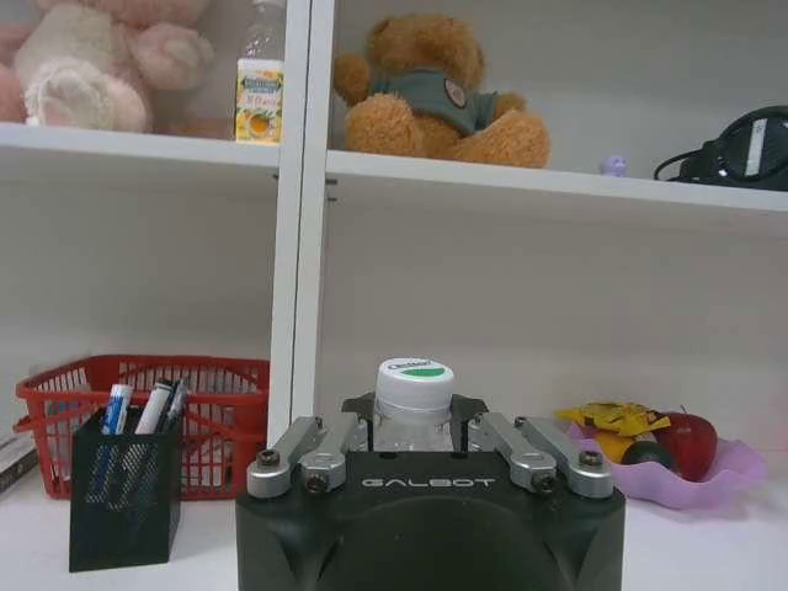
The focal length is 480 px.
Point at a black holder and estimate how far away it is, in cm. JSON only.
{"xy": [124, 474], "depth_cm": 37.5}
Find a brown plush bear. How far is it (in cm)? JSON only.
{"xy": [425, 95], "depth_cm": 51.5}
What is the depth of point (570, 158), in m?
0.666
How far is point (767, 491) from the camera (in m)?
0.595
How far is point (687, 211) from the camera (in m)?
0.491
